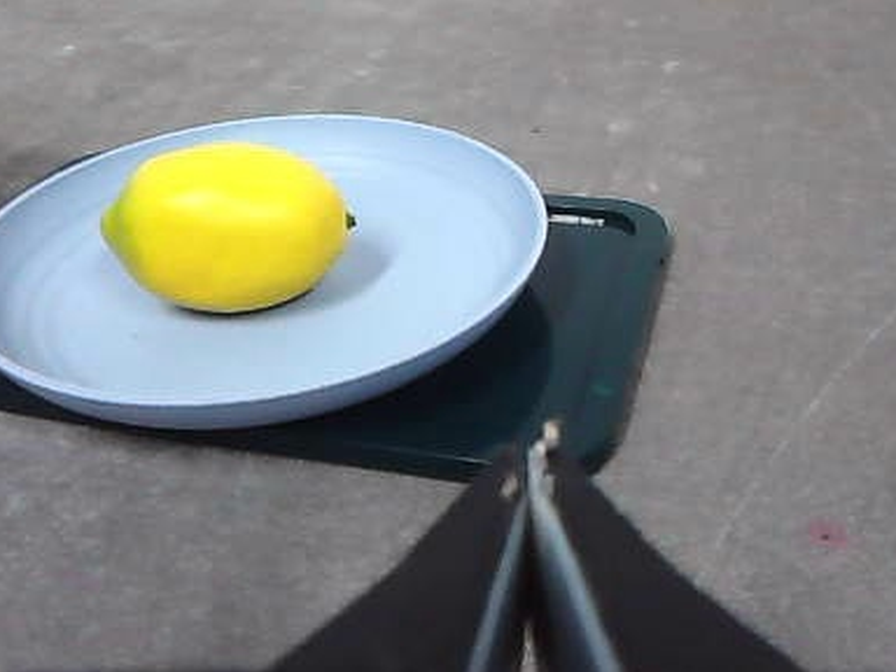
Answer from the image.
<question>Would a person carrying the flat black tray seen at (582, 346) over to the yellow lemon have to move it toward the right or the left side of the photo?
(1) right
(2) left</question>
<answer>2</answer>
<question>To get the flat black tray seen at (582, 346) onto the blue plate seen at (444, 239), is the required image direction down or up?
(1) up
(2) down</question>
<answer>1</answer>
<question>Based on the image, is the yellow lemon more than 2.3 centimeters across?
(1) No
(2) Yes</question>
<answer>2</answer>
<question>relative to the yellow lemon, is the flat black tray seen at (582, 346) down or up in the photo
(1) up
(2) down</question>
<answer>2</answer>
<question>Seen from the wrist camera, is moving the blue plate seen at (444, 239) toward the yellow lemon a move to the right or to the left?
(1) left
(2) right</question>
<answer>1</answer>
